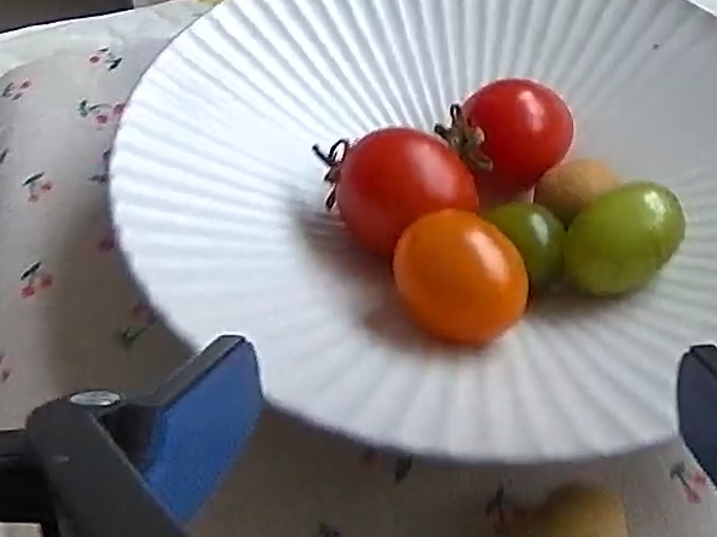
Query: Which way should the wrist shift in the image, left or right, to go from hovering above the small tan fruit near (574,188) to hovering above the orange tomato near (458,277)?
Result: left
Query: Suppose the orange tomato near (458,277) is moved to where the small tan fruit near (574,188) now sits. Which way does it go in the image, right or left?
Result: right
